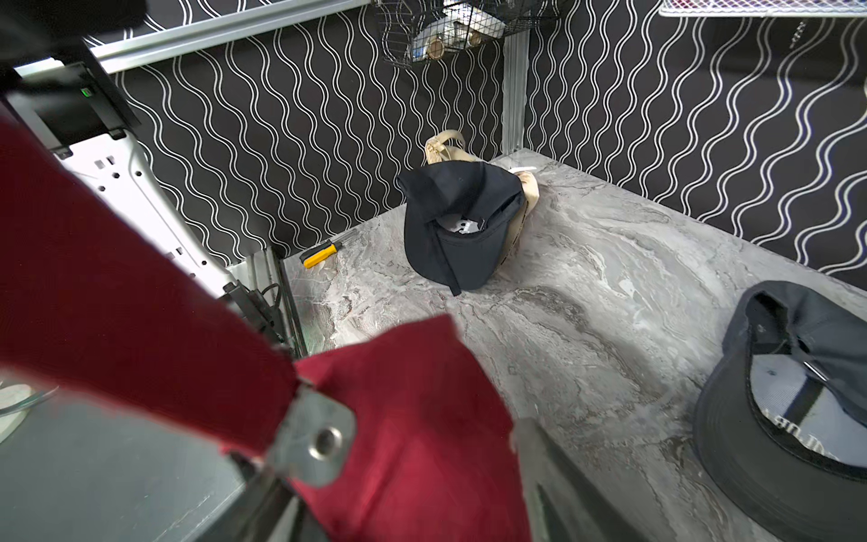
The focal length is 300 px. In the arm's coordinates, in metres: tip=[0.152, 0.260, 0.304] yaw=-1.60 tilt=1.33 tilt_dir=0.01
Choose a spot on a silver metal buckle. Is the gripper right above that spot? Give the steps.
Silver metal buckle: pixel (314, 439)
Spot straight below the gripper: below the picture
Error right in the picture ~ -0.025 m
Error up in the picture ~ -0.007 m, after correcting for the viewing angle (in raw pixels, the point is above the landing spot)
Picture right, in the arm's axes = (cos(yaw), sin(yaw)) = (cos(-1.60), sin(-1.60)) = (-0.029, -1.000)
Picture up, in the arm's axes = (-sin(yaw), cos(yaw)) = (1.000, -0.029)
Move = error right * picture right + error up * picture up = -0.025 * (-0.029, -1.000) + (-0.007) * (1.000, -0.029) = (-0.006, 0.025) m
New position = tip + move = (0.152, 0.260) + (-0.006, 0.025) = (0.146, 0.285) m
Distance to move = sqrt((-0.006)**2 + 0.025**2) = 0.026 m
Lined up (within 0.02 m)? 0.026 >= 0.02, so no
